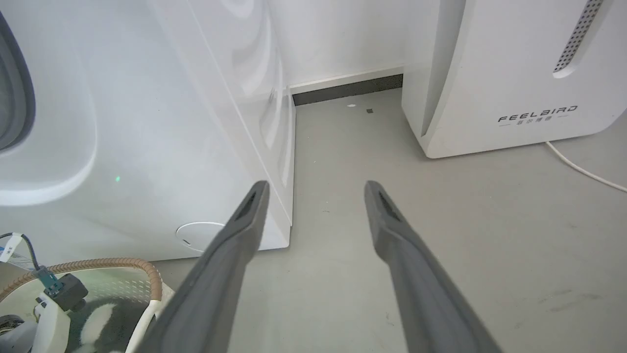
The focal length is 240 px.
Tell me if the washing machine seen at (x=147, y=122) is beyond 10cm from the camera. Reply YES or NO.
YES
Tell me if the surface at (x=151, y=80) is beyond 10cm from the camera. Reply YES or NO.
YES
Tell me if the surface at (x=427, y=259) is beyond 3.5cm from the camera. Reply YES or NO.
YES
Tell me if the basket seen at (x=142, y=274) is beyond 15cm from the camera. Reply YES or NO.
YES
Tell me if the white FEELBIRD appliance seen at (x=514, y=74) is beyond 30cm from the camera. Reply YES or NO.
YES
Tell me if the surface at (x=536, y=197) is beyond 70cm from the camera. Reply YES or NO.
NO
